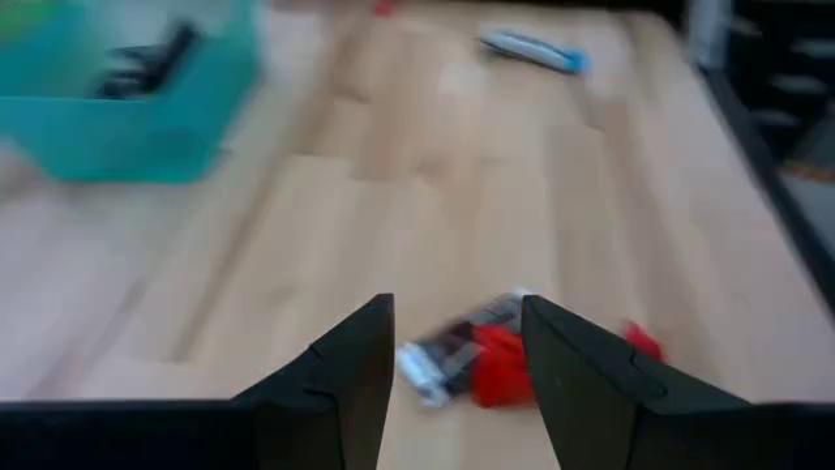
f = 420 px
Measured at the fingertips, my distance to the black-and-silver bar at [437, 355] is 9 cm.
